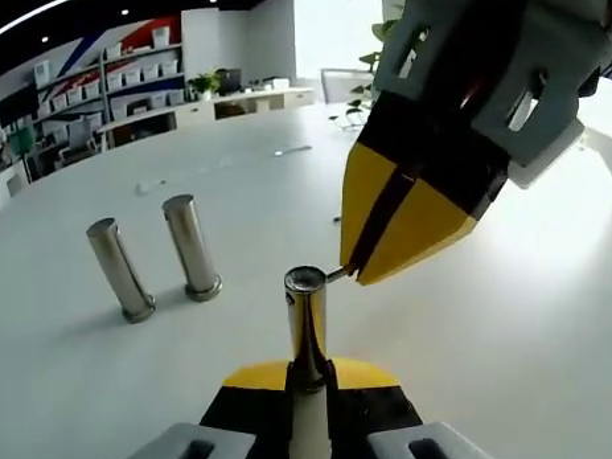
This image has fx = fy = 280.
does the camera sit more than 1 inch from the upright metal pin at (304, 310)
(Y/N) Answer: Y.
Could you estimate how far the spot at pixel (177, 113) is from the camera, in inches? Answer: The spot at pixel (177, 113) lies at roughly 93.1 inches from the camera.
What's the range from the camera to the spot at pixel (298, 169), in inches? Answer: Relative to the camera, the spot at pixel (298, 169) sits at a depth of 14.7 inches.
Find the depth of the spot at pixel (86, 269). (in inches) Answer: Looking through the camera, the spot at pixel (86, 269) is about 7.6 inches away.
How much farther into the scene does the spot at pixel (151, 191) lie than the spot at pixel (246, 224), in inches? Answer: The spot at pixel (151, 191) sits deeper in the scene than the spot at pixel (246, 224), by 3.6 inches.
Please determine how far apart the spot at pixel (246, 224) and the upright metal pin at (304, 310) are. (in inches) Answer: The distance from the spot at pixel (246, 224) to the upright metal pin at (304, 310) is 6.8 inches.
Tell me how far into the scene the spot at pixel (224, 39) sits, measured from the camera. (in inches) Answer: From the viewpoint of this photo, the spot at pixel (224, 39) is 172.6 inches away.
